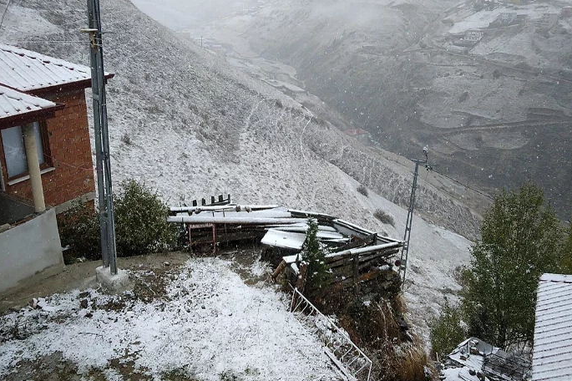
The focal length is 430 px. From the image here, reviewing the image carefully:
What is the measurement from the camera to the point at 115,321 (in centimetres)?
923

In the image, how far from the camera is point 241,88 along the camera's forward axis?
48684 mm

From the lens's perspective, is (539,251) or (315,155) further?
(315,155)

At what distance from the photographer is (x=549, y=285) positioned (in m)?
9.24

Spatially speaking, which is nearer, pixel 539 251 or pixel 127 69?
pixel 539 251

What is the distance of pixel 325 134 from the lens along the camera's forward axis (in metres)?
47.3

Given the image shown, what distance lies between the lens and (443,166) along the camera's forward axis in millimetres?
67180

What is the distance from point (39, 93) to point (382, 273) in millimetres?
10799

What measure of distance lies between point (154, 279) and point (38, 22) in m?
35.2

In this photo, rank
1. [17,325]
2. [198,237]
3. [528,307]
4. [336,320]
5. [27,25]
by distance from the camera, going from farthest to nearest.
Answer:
[27,25] → [528,307] → [198,237] → [336,320] → [17,325]

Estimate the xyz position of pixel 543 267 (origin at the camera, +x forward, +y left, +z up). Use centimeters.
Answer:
(1735, -1055, -317)

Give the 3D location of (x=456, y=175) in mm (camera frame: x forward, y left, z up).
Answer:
(64666, -25962, 2353)

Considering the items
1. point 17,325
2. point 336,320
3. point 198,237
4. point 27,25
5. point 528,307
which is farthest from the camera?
point 27,25

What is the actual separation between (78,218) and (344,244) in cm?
803

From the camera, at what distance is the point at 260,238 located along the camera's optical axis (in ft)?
47.1

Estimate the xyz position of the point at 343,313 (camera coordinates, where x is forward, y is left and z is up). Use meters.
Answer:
(10.86, -1.46, -3.13)

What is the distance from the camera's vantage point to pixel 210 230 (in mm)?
13644

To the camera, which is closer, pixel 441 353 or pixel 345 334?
pixel 345 334

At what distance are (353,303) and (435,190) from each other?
38753mm

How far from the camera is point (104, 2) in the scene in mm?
47374

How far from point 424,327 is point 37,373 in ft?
56.1

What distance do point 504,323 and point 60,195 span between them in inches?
669

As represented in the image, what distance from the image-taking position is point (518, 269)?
55.5 feet
